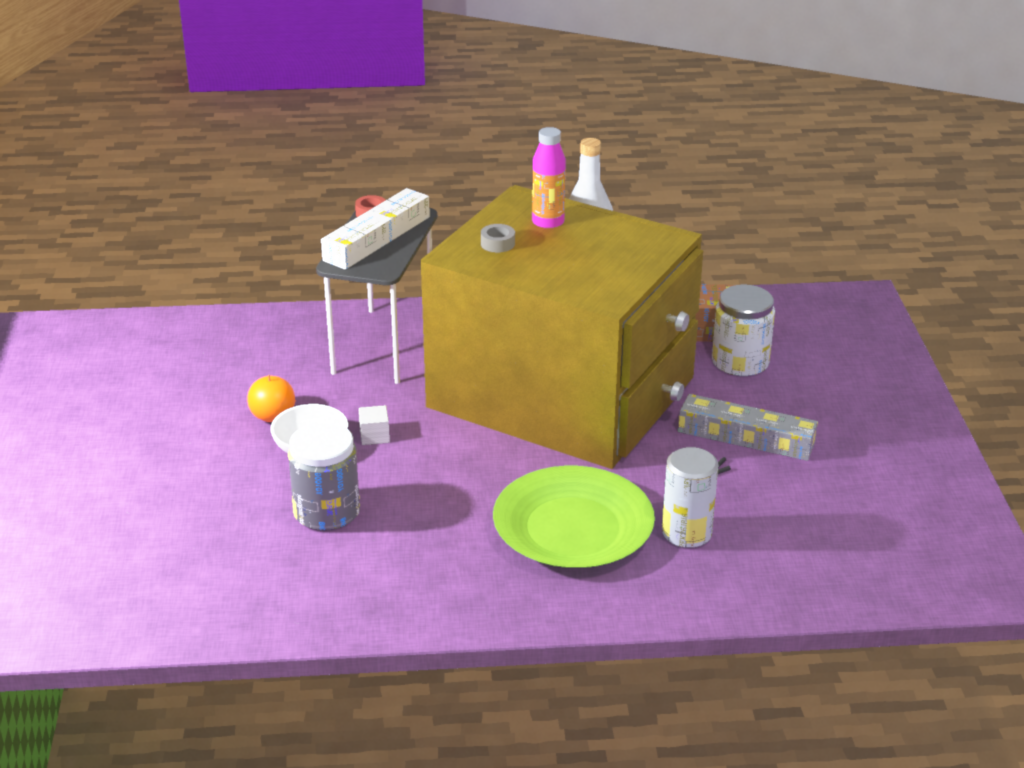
Question: How far does the camera sit from the box at column 748, row 427 in m?
Answer: Roughly 2.31 m.

Question: Depth-wise, which is further back, the jar at column 743, row 330 or point column 738, row 591?
Answer: The jar at column 743, row 330.

Question: Estimate the camera's range to point column 616, row 483. Report lengths in m.
Answer: Roughly 2.23 m.

Question: Depth check: which is nearer the camera, point column 471, row 411 or point column 546, row 686?
Answer: Point column 471, row 411.

Question: Which is nearer to the camera, would you say: point column 335, row 89 or point column 302, row 519?
Answer: Point column 302, row 519.

Question: What depth does the camera see point column 995, row 135 at in m?
Answer: Roughly 5.10 m.

